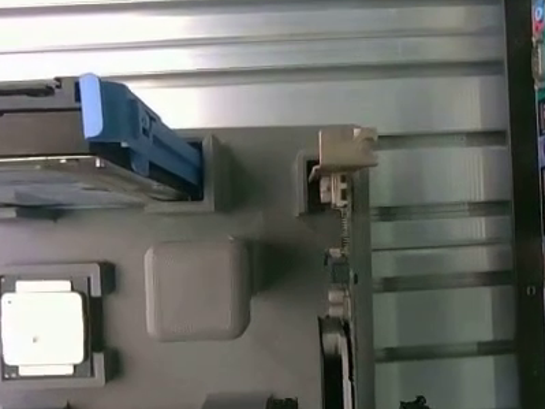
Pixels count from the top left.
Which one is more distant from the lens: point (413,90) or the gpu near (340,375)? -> Point (413,90)
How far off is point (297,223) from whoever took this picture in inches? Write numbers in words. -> Twelve inches
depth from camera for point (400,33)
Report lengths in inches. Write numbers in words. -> Twelve inches
